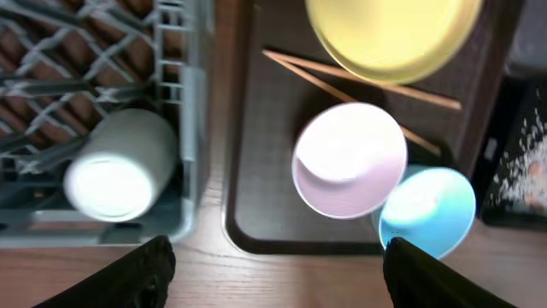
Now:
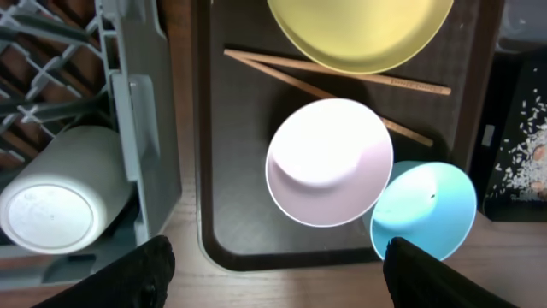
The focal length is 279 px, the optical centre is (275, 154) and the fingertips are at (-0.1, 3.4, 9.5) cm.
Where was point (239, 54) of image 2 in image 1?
[276, 55]
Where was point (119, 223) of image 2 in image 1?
[157, 200]
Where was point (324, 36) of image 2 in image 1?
[354, 46]
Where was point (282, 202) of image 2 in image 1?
[305, 193]
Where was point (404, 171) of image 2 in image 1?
[413, 174]
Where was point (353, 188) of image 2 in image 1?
[367, 185]
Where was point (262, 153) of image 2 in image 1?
[288, 147]
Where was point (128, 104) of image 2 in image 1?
[192, 94]
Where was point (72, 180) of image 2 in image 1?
[130, 159]
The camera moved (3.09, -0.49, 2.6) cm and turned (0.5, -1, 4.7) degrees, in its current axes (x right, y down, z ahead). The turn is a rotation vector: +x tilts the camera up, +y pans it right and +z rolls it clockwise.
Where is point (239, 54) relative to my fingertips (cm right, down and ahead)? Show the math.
In image 1: (276, 55)
Lens distortion: small
Without the rotation = (276, 55) rotated by (-0.5, 1, -4.7) degrees = (273, 58)
Shift in x = 273 − 239 = 34 px
Pixels from centre = 273 − 275 = -2 px
Depth = (focal length × move right − pixels from centre × move ahead) ÷ shift = (279 × 3.09 − (-2) × 2.6) ÷ 34 = (862.11 − (-5.2)) ÷ 34 = 867.31 ÷ 34 = 25.5 cm
Right of the camera = (x − centre x) × depth ÷ focal length = (239 − 275) × 25.5 ÷ 279 = -3.3 cm
Down from the camera = (y − centre y) × depth ÷ focal length = (54 − 154) × 25.5 ÷ 279 = -9.1 cm
From the fingertips = (right, down, depth) − fingertips = (-3.3, -9.1, 25.5) − (-0.1, 3.4, 9.5) = (-3.2, -12.5, 16.0) cm
If I closed now, would that point be between the fingertips? no
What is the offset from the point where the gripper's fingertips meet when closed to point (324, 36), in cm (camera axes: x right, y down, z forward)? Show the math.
In image 1: (354, 46)
Lens distortion: small
Without the rotation = (354, 46) rotated by (-0.5, 1, -4.7) degrees = (350, 42)
Shift in x = 350 − 324 = 26 px
Pixels from centre = 350 − 275 = 75 px
Depth = (focal length × move right − pixels from centre × move ahead) ÷ shift = (279 × 3.09 − 75 × 2.6) ÷ 26 = (862.11 − 195) ÷ 26 = 667.11 ÷ 26 = 25.7 cm
Right of the camera = (x − centre x) × depth ÷ focal length = (324 − 275) × 25.7 ÷ 279 = 4.5 cm
Down from the camera = (y − centre y) × depth ÷ focal length = (36 − 154) × 25.7 ÷ 279 = -10.9 cm
From the fingertips = (right, down, depth) − fingertips = (4.5, -10.9, 25.7) − (-0.1, 3.4, 9.5) = (4.6, -14.3, 16.2) cm
If I closed now, would that point be between the fingertips? no
